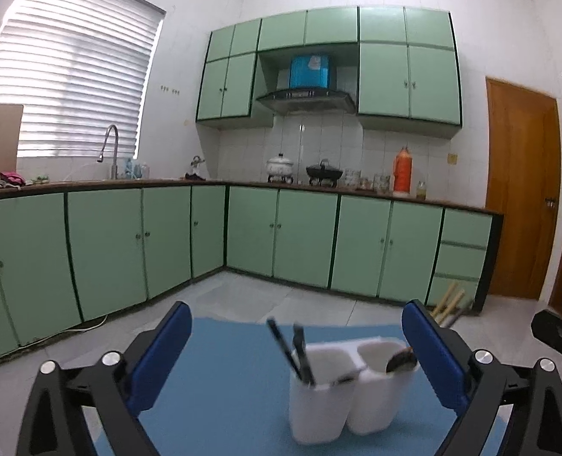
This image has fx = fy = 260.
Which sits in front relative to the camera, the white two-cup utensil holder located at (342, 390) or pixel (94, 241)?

white two-cup utensil holder located at (342, 390)

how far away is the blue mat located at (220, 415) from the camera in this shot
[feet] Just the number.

0.9

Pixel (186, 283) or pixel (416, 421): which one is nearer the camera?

pixel (416, 421)

